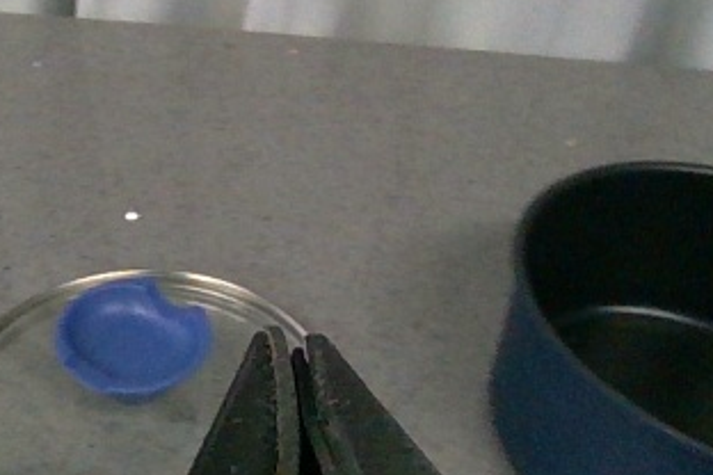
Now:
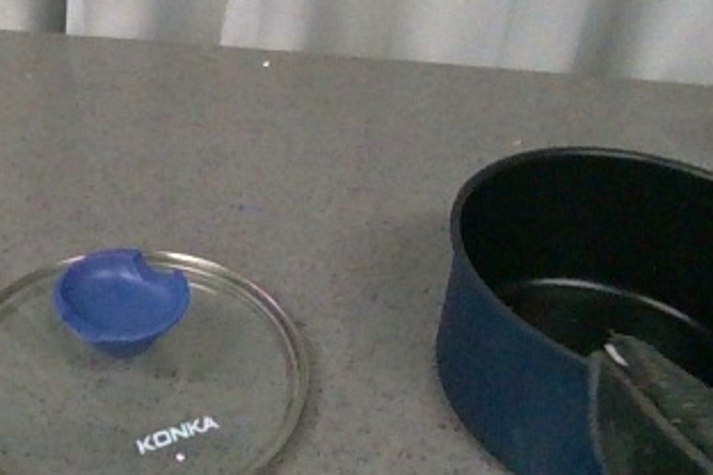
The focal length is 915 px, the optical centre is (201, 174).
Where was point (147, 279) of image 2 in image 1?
[162, 315]
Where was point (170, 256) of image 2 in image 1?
[188, 278]
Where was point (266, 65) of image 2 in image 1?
[293, 52]
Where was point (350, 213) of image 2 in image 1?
[388, 224]
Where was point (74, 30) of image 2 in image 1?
[85, 13]
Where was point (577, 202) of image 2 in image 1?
[650, 222]
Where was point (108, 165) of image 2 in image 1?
[121, 167]
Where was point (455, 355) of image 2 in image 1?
[515, 404]
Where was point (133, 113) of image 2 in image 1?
[149, 107]
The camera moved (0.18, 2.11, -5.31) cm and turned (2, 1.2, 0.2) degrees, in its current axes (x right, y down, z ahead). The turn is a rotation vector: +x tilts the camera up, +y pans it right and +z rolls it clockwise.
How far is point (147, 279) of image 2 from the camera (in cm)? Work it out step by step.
Match in image 1: (162, 315)
Lens distortion: small
Corrected for the turn = (162, 315) rotated by (-2, -1.2, -0.2) degrees = (143, 348)
Parallax in y = 348 − 279 = 69 px
Pixels from centre = 348 − 174 = 174 px
Depth = (focal length × move down − pixels from centre × move ahead) / parallax = (915 × 2.11 − 174 × (-5.31)) / 69 = (1930.65 − (-923.94)) / 69 = 2854.59 / 69 = 41.4 cm
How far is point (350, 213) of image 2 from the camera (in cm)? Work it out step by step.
Match in image 1: (388, 224)
Lens distortion: small
Corrected for the turn = (388, 224) rotated by (-2, -1.2, -0.2) degrees = (369, 255)
Parallax in y = 255 − 213 = 42 px
Pixels from centre = 255 − 174 = 81 px
Depth = (focal length × move down − pixels from centre × move ahead) / parallax = (915 × 2.11 − 81 × (-5.31)) / 42 = (1930.65 − (-430.11)) / 42 = 2360.76 / 42 = 56.2 cm
